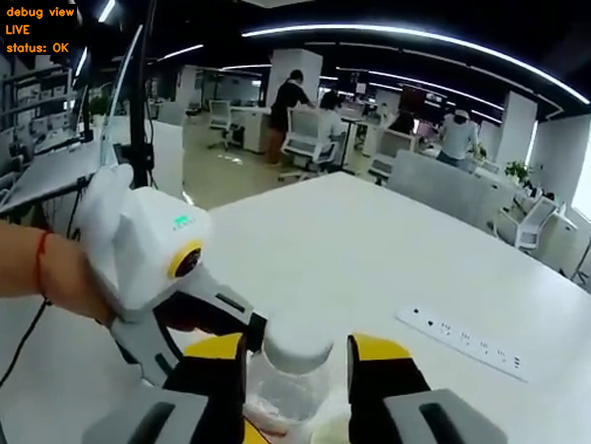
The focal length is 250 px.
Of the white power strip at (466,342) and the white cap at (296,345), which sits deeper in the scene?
I think the white power strip.
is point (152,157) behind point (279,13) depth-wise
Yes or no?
no
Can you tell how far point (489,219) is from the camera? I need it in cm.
Around 191.9 centimetres.
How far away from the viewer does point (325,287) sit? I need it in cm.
About 38.3 centimetres from the camera.
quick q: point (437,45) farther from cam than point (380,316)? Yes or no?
yes
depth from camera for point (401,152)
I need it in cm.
Depth: 95.7 centimetres.
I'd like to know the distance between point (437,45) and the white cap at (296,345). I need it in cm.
roughly 546.3 centimetres
